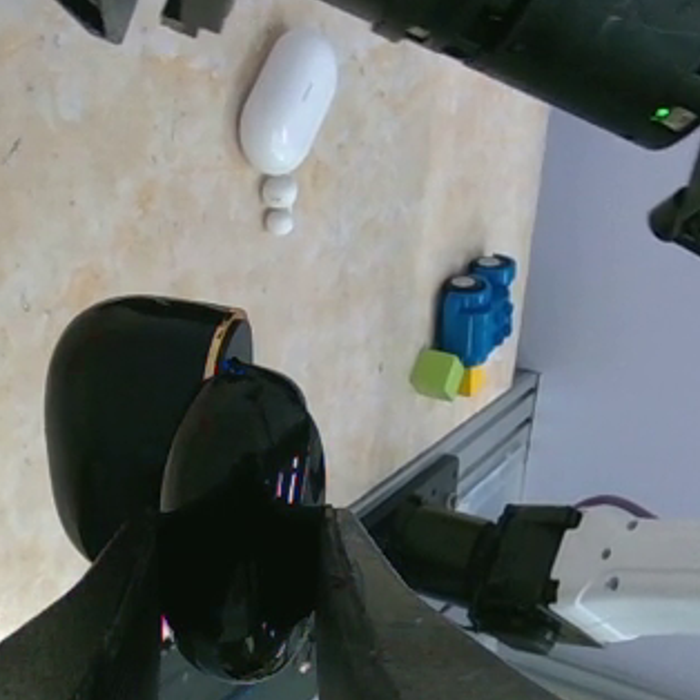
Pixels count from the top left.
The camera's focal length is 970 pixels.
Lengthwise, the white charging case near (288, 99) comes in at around 2.5 inches.
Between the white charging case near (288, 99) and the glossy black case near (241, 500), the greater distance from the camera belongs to the white charging case.
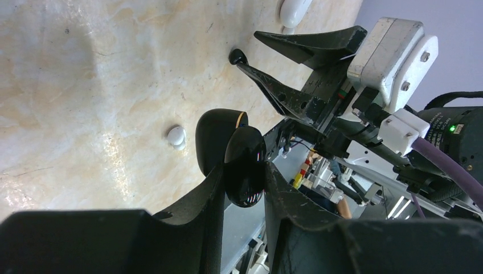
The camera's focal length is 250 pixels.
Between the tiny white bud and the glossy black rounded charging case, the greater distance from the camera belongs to the tiny white bud.
